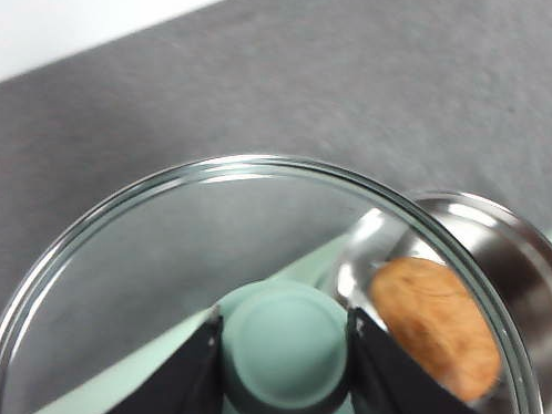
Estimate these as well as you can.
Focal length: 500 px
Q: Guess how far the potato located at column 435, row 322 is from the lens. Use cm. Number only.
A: 28.6
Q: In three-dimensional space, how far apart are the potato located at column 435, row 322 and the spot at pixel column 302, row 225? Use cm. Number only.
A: 17.9
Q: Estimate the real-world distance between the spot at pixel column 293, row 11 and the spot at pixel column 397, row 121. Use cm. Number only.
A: 17.8
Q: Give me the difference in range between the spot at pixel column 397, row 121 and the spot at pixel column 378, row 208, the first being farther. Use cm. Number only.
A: 33.5
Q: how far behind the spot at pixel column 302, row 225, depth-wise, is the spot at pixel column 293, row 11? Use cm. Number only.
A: 12.6
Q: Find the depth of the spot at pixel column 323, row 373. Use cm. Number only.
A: 10.4
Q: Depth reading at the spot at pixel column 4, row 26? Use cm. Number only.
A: 44.4
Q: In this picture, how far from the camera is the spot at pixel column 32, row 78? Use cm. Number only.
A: 49.2
